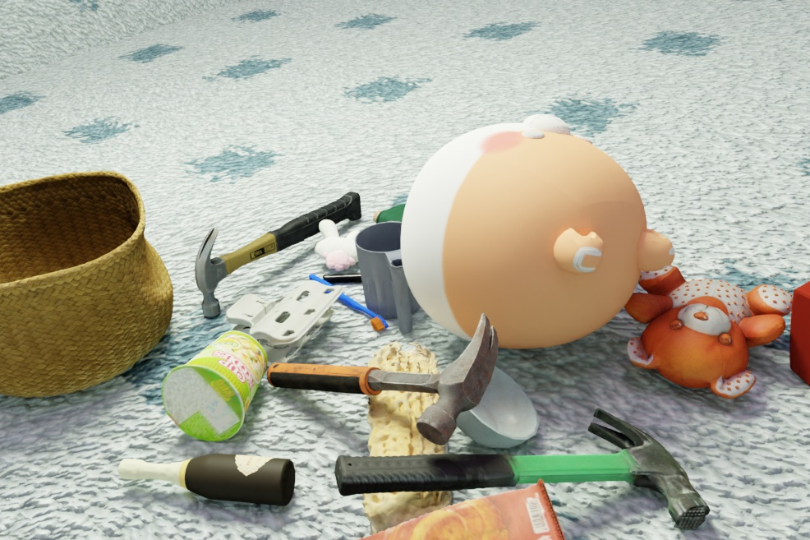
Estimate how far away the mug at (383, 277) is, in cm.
97.6
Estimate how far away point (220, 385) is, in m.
0.81
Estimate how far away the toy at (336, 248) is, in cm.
112.5
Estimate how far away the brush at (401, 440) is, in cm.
76.0
